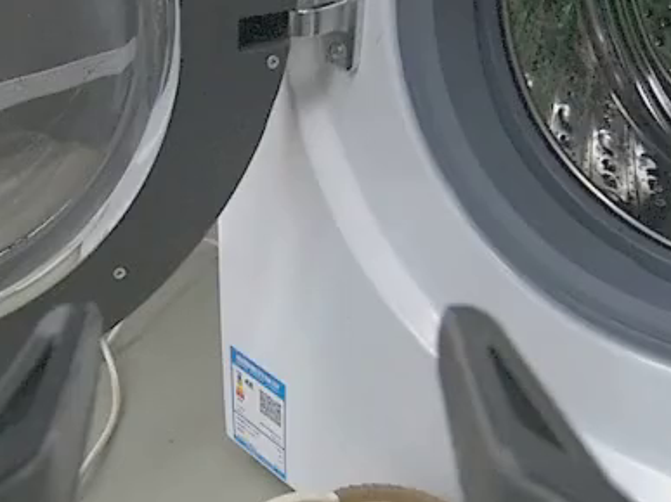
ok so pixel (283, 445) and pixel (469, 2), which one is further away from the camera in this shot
pixel (283, 445)

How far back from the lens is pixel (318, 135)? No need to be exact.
~545 millimeters

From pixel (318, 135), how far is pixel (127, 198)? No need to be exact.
~185 millimeters

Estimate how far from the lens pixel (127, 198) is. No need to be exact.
~388 millimeters

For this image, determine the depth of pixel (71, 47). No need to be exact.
~368 millimeters

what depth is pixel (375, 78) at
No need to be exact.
~508 millimeters

